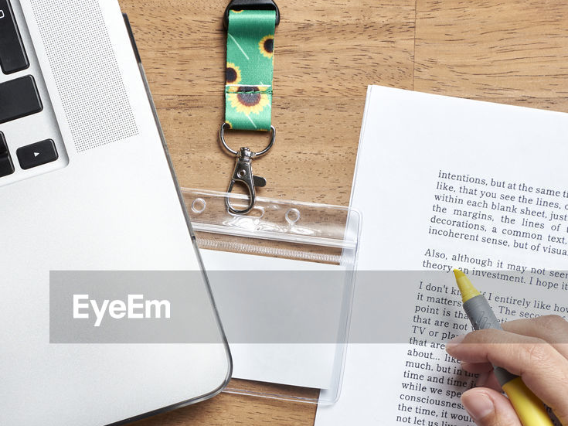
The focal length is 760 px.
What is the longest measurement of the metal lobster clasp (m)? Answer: 0.041 m.
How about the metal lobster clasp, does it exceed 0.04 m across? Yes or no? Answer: No.
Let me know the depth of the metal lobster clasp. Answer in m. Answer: 0.335 m.
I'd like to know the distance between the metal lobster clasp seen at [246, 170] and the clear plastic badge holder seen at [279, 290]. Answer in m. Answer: 0.055 m.
